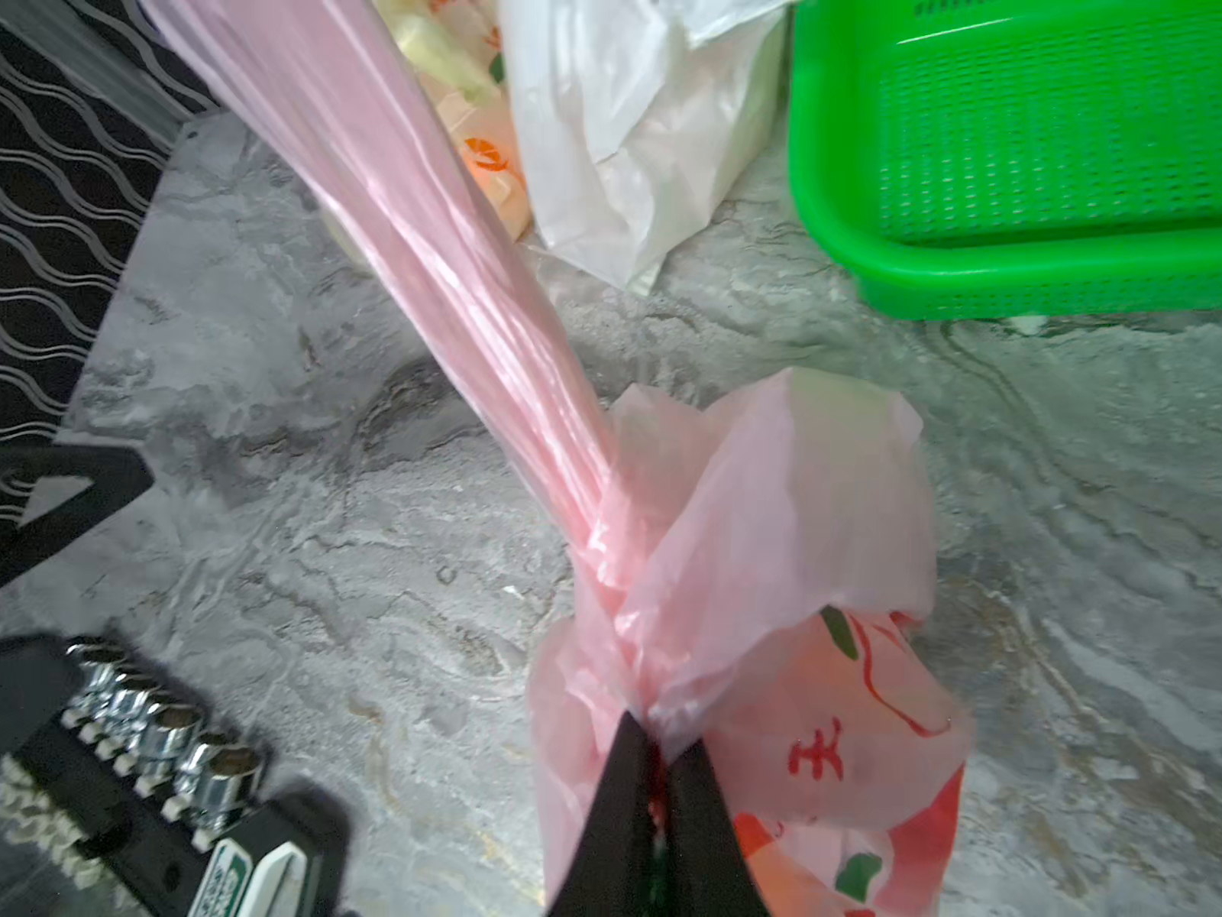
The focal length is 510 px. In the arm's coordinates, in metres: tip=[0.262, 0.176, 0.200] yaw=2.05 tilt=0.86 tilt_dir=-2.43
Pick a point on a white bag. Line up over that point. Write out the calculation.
White bag: pixel (645, 84)
Spot straight below the gripper: (664, 741)
Error right in the image ≈ -0.029 m
Error up in the image ≈ 0.269 m
Image right, in the arm's axes = (cos(yaw), sin(yaw)) = (cos(2.05), sin(2.05)) = (-0.461, 0.887)
Image up, in the arm's axes = (-sin(yaw), cos(yaw)) = (-0.887, -0.461)
Move = error right * image right + error up * image up = -0.029 * (-0.461, 0.887) + 0.269 * (-0.887, -0.461) = (-0.225, -0.150) m
New position = tip + move = (0.262, 0.176) + (-0.225, -0.150) = (0.037, 0.026) m
Length of the move = sqrt((-0.225)^2 + (-0.150)^2) = 0.270 m
Lined up before the move (within 0.02 m)? 0.270 >= 0.02, so no
